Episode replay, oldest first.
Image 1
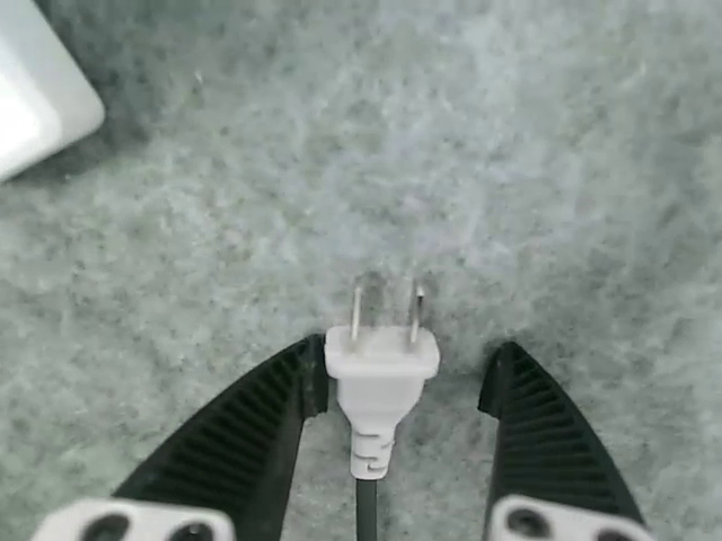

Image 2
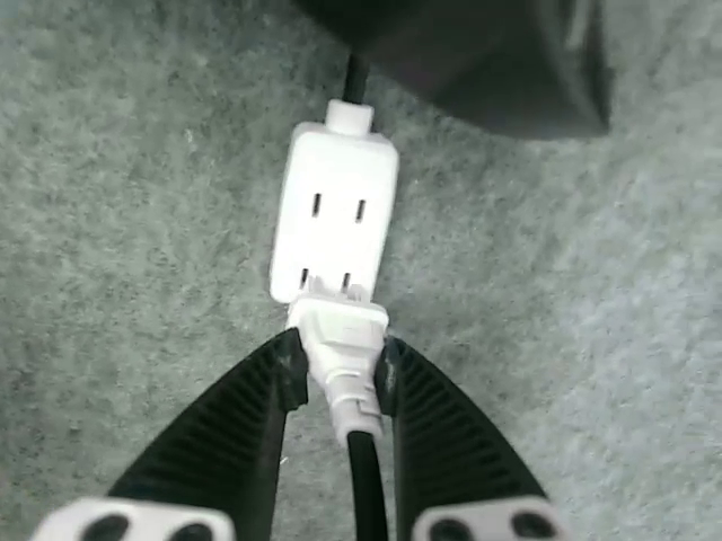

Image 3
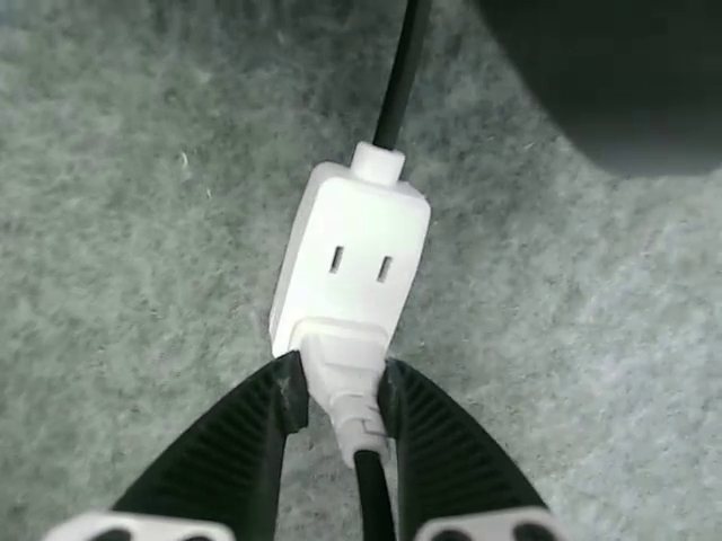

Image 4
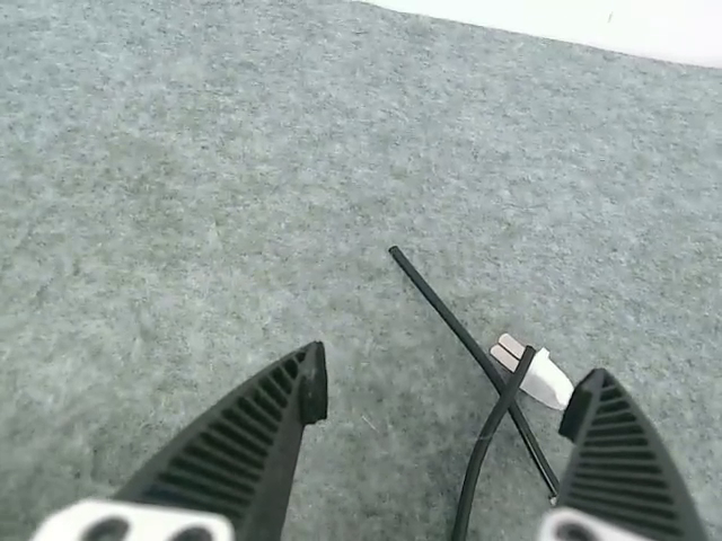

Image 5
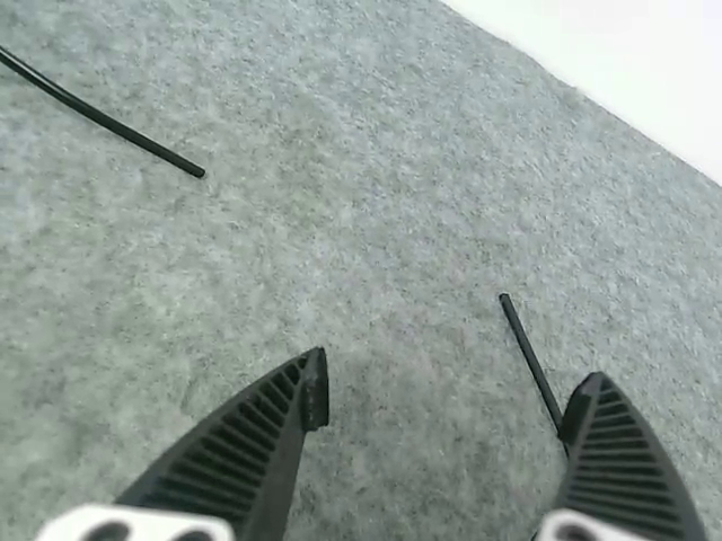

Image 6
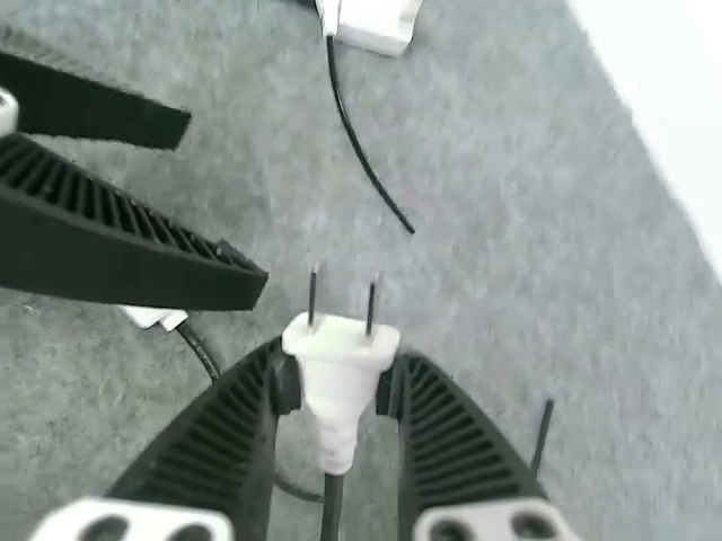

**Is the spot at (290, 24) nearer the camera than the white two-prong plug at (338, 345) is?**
no

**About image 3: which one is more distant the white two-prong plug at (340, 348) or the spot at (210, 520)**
Between the white two-prong plug at (340, 348) and the spot at (210, 520), the more distant from the lens is the white two-prong plug at (340, 348).

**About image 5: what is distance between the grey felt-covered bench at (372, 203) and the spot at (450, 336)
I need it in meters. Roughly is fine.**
The vector from the grey felt-covered bench at (372, 203) to the spot at (450, 336) has a length of 0.07 m.

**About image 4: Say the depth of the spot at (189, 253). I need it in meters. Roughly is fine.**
The spot at (189, 253) has a depth from the camera of 0.23 m.

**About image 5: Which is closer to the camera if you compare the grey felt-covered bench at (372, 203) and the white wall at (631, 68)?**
Weighing the grey felt-covered bench at (372, 203) against the white wall at (631, 68) for camera distance, the nearer is the grey felt-covered bench.

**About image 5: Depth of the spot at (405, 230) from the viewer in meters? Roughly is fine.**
From the lens, the spot at (405, 230) is about 0.24 m away.

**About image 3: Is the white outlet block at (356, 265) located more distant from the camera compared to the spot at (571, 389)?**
no

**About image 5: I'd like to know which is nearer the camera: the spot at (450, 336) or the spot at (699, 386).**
Of the spot at (450, 336) and the spot at (699, 386), the shallower in depth is the spot at (450, 336).

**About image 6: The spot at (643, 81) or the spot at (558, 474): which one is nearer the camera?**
Comparing how far the spot at (643, 81) and the spot at (558, 474) are from the camera, the nearer is the spot at (558, 474).

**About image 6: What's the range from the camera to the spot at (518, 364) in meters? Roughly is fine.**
The spot at (518, 364) appears at a camera distance of 0.34 m.

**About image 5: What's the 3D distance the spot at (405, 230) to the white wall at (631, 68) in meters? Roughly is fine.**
The 3D distance between the spot at (405, 230) and the white wall at (631, 68) comes to 0.26 m.

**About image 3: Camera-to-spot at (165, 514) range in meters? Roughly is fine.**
The estimated depth of the spot at (165, 514) from the camera is 0.07 m.

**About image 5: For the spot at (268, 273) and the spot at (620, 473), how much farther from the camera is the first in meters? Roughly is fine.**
Relative to the camera, the spot at (268, 273) is deeper than the spot at (620, 473) by 0.11 m.

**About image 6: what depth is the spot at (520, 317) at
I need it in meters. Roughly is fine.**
From the lens, the spot at (520, 317) is about 0.35 m away.

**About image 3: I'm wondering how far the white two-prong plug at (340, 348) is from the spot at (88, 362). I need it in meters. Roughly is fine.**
The vector from the spot at (88, 362) to the white two-prong plug at (340, 348) has a length of 0.07 m.

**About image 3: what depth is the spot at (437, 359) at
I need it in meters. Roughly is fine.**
The camera sees the spot at (437, 359) at a depth of 0.16 m.

